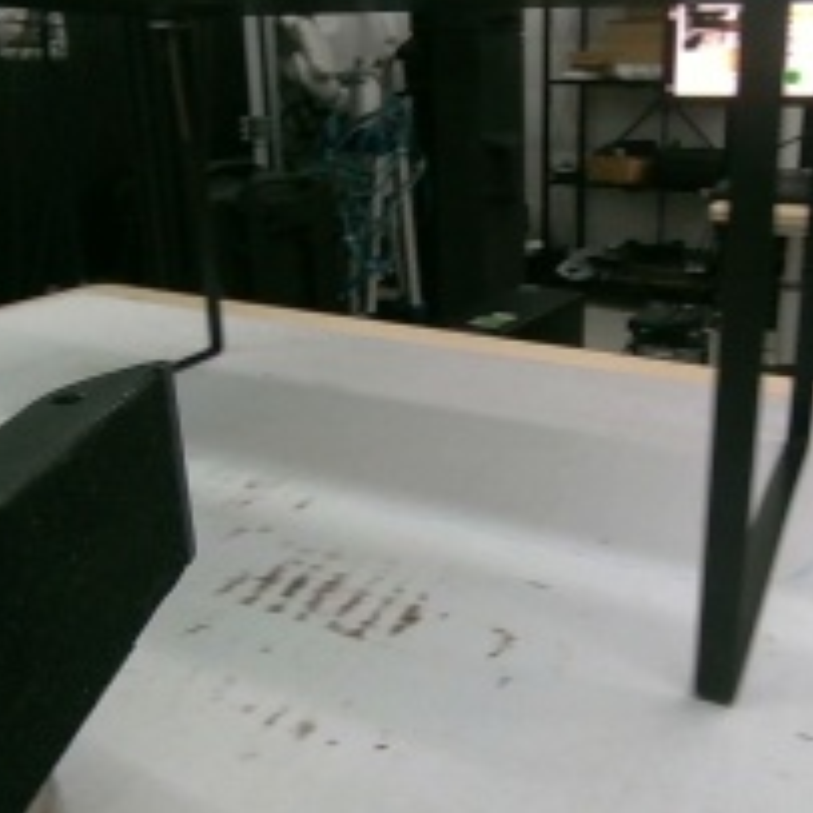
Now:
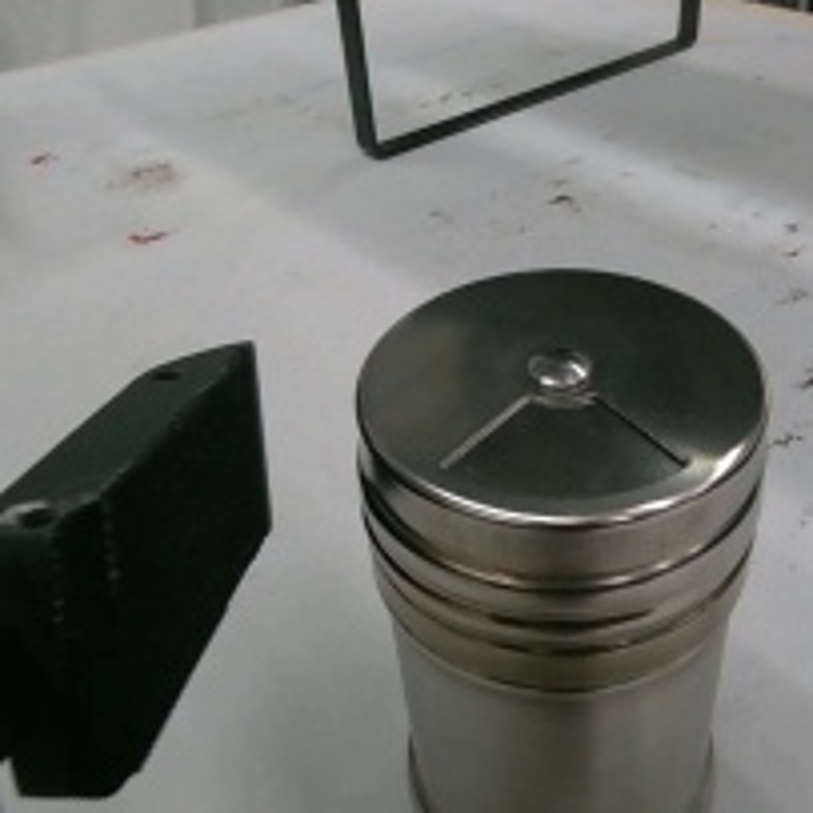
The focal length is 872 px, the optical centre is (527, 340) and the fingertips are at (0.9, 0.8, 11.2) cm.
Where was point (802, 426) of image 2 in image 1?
[210, 618]
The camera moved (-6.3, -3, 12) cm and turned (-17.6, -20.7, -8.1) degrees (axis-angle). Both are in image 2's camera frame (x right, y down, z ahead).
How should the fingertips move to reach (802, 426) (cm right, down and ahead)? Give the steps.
Same point in image 1: (210, 618)
Lens distortion: small
With the camera's turn undone = (210, 618) rotated by (17.6, 20.7, 8.1) degrees = (531, 310)
Shift in x = 531 - 802 = -271 px
Pixels from centre = 531 - 527 = 4 px
Depth = (focal length · move right - pixels from centre · move ahead) / shift = (872 · (-6.3) - 4 · 12) / (-271) = (-5493.6 - 48) / (-271) = -5541.6 / (-271) = 20.4 cm
Right of the camera = (x - centre x) · depth / focal length = (802 - 527) · 20.4 / 872 = 6.4 cm
Down from the camera = (y - centre y) · depth / focal length = (426 - 340) · 20.4 / 872 = 2.0 cm
From the fingertips = (right, down, depth) - fingertips = (6.4, 2.0, 20.4) - (0.9, 0.8, 11.2) = (5.5, 1.2, 9.2) cm
Between the fingers? no
